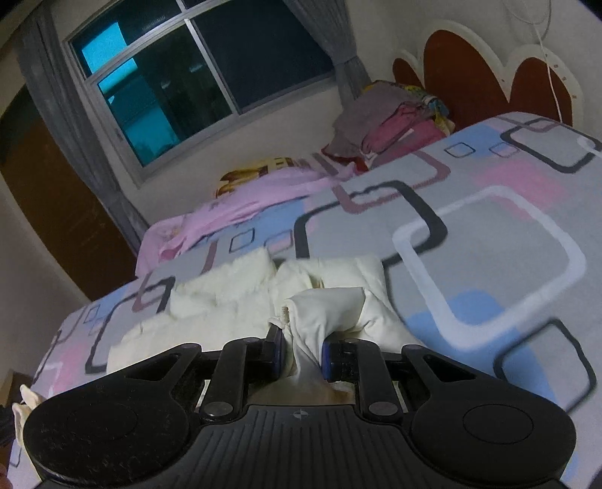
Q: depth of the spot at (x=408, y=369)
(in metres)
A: 0.079 metres
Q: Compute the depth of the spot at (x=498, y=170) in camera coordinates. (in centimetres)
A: 43.6 centimetres
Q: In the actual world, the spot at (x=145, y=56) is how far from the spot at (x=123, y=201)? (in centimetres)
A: 106.1 centimetres
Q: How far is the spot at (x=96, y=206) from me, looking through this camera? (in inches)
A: 67.6 inches
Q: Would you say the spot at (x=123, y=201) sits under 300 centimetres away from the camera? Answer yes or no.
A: Yes
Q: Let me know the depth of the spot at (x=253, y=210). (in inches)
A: 31.4 inches
